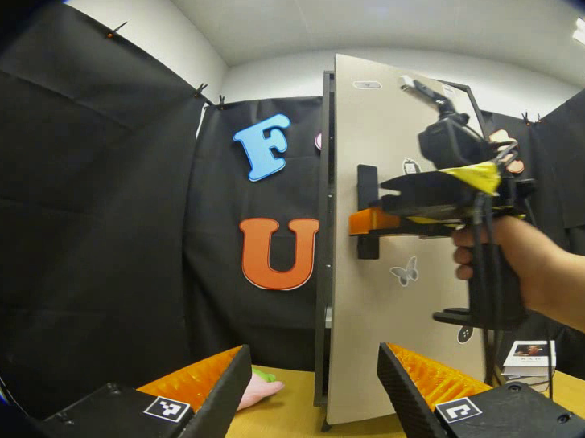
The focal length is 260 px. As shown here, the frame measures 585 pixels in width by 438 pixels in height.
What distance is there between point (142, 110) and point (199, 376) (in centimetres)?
98.7

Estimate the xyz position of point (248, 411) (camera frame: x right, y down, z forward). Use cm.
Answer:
(-13.1, 53.6, 46.6)

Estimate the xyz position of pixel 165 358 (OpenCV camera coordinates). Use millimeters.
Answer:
(-511, 586, 767)

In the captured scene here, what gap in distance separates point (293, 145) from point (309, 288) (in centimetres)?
61.5

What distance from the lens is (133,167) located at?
77.1 cm

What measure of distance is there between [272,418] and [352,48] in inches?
86.89

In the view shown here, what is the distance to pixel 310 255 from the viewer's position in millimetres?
853

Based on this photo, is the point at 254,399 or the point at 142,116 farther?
the point at 142,116

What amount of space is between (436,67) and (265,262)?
5.497 feet

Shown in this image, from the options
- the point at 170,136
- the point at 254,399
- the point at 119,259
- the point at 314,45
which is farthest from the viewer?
the point at 314,45

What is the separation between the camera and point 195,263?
0.927 meters

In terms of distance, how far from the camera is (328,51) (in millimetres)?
1453

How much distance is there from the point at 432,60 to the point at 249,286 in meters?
1.868

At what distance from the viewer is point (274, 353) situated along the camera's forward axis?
31.82 inches

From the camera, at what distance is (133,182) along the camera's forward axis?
2.533 feet

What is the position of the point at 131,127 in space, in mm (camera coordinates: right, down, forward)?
(-577, -373, 730)

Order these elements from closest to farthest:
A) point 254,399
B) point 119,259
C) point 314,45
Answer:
1. point 254,399
2. point 119,259
3. point 314,45

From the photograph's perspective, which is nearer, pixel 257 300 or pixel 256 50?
pixel 257 300

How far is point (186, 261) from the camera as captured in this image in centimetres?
94.0

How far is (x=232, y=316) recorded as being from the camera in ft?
2.856

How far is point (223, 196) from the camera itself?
97.3cm

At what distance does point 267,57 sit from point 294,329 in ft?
6.354
